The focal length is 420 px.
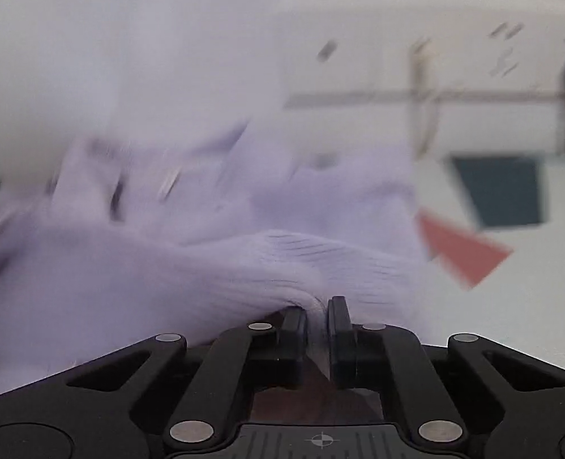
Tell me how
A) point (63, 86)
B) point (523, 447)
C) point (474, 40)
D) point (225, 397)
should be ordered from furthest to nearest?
point (63, 86) > point (474, 40) > point (225, 397) > point (523, 447)

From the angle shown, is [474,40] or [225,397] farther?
[474,40]

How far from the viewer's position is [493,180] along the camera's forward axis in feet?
1.136

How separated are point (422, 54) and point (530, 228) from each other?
0.180m

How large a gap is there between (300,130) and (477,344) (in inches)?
13.62

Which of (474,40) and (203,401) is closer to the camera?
(203,401)

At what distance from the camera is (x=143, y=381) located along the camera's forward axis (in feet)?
0.239

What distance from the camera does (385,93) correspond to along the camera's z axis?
0.373 meters

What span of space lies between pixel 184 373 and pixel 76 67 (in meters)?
0.410

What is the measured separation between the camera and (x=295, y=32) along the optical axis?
0.347 meters

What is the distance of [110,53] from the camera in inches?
14.75

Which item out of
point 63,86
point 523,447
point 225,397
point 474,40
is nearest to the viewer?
point 523,447

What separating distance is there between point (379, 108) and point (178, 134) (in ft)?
0.664

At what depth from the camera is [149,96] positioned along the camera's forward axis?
0.399m

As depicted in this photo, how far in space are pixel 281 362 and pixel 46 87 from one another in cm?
45.0

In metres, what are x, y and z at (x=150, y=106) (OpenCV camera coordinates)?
(-0.136, -0.123, 0.406)

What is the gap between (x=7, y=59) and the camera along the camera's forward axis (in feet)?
1.262

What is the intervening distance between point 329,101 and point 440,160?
0.120 metres

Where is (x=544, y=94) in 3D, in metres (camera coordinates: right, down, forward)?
(0.257, -0.133, 0.348)

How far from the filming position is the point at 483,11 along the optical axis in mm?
310

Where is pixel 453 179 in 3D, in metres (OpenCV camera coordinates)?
(0.151, -0.044, 0.354)

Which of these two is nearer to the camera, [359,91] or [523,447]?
[523,447]

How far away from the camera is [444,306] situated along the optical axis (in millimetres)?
250
